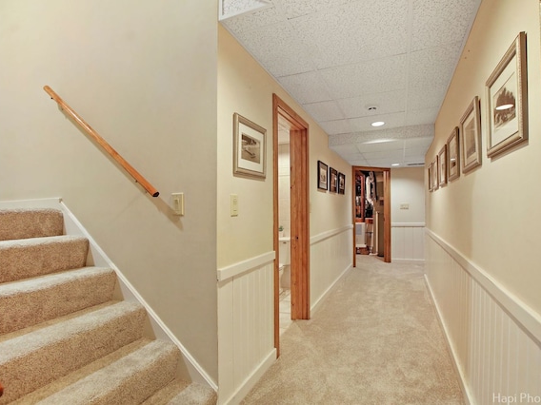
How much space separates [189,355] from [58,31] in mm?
2529

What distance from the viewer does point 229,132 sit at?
1.70 m

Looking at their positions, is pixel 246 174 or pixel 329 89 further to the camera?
pixel 329 89

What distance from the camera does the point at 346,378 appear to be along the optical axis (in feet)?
6.39

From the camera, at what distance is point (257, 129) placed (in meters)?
1.99

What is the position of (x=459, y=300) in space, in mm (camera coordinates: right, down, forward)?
(1337, 697, 1908)

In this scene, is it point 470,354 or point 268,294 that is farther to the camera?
point 268,294

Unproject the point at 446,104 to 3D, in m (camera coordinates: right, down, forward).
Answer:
(1.61, -0.90, 2.48)

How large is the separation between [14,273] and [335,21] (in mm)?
2331

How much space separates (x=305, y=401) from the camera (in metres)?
1.73

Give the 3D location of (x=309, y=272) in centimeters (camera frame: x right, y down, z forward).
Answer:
(42, 76, 300)

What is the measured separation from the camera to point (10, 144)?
238cm

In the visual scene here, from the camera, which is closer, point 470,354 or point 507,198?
point 507,198

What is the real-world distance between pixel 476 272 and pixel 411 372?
41.3 inches

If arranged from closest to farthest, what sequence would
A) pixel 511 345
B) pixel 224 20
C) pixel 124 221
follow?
pixel 511 345
pixel 224 20
pixel 124 221

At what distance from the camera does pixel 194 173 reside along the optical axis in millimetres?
1664

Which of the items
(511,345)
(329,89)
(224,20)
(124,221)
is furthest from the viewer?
(329,89)

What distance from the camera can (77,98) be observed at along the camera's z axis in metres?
2.12

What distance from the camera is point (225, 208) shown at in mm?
1658

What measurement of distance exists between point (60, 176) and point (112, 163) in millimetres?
558

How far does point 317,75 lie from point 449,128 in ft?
4.06

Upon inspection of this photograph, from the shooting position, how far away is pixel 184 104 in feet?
5.60

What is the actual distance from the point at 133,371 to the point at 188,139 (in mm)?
1289
